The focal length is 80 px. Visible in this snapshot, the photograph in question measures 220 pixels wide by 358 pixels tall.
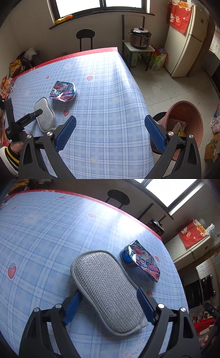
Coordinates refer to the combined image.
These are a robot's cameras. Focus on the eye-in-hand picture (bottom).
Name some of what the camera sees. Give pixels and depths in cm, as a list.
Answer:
- wrapper (143, 263): 18.4 cm
- scrubber (108, 288): 12.0 cm

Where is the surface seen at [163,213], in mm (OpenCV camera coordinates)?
(877, -880, 977)

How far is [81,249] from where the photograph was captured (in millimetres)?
154

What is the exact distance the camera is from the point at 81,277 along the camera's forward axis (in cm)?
10.9

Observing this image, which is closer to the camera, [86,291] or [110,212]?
[86,291]

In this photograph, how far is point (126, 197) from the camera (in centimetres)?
59.2

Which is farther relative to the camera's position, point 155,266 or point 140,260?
point 155,266

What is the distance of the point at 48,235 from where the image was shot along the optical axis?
13.0 cm

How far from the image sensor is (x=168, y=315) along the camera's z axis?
5.4 centimetres

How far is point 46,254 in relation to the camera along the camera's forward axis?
0.116 m

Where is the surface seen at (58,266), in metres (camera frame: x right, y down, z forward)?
(-0.085, -0.001, 0.119)

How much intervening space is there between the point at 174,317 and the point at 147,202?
4.460 ft

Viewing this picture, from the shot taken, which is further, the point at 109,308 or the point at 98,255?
the point at 98,255

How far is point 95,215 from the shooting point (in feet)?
0.745

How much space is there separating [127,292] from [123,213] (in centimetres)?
35.7

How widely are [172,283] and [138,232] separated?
0.794 ft

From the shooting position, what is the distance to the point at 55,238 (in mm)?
136

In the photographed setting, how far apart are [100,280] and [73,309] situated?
5.7 centimetres
